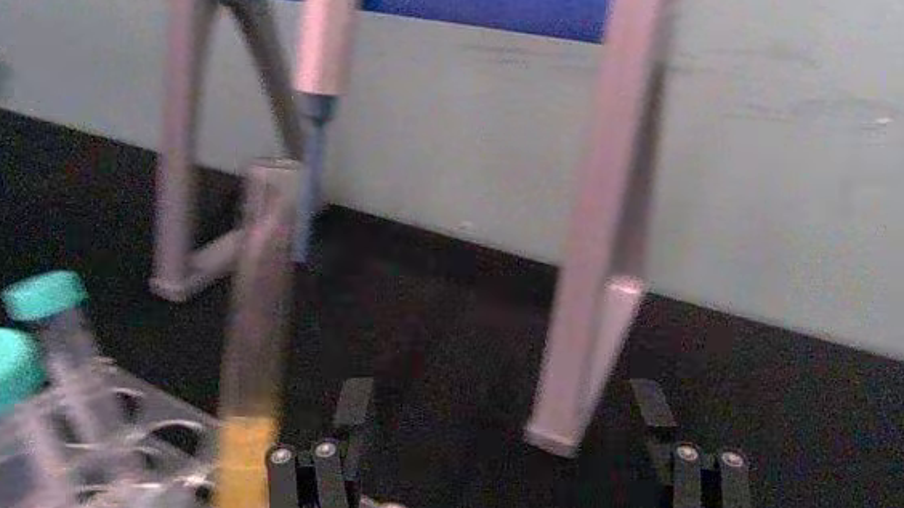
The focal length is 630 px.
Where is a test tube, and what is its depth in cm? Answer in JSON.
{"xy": [257, 327], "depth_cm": 20.8}
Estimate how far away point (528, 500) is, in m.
0.30
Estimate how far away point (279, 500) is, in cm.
12.6
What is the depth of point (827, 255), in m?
0.41
